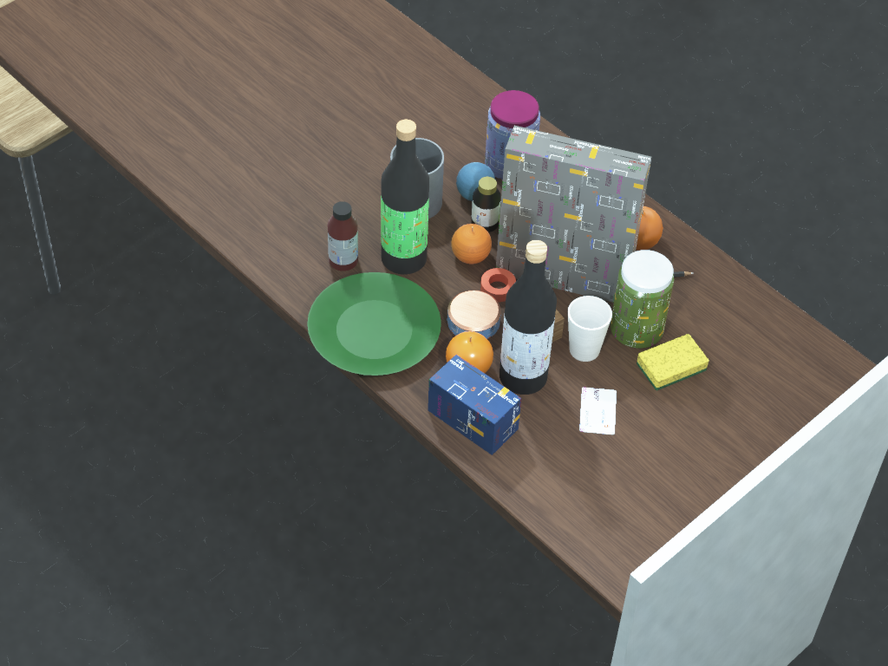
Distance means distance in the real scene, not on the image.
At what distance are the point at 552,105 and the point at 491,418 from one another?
6.185 feet

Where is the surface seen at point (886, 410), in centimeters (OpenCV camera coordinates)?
(69.5, 12.2, 273.0)

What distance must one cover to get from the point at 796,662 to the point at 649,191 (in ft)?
4.16

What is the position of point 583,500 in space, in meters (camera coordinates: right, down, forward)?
(0.207, 0.250, 2.592)

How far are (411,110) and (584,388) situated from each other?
2.226ft

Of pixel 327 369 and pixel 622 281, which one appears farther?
pixel 327 369

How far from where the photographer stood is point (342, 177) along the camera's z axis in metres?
3.00

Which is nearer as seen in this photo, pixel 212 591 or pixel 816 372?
pixel 816 372

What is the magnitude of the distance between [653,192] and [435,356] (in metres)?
1.53

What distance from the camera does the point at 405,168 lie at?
8.847ft

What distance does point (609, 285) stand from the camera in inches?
110.59

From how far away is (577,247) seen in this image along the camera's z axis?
276.3cm

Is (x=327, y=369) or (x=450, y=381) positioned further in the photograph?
(x=327, y=369)

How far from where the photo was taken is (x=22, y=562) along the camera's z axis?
3.45 metres

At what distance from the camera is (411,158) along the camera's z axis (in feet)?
8.82

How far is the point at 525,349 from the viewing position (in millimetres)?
2625

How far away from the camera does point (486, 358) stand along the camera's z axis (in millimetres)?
2690
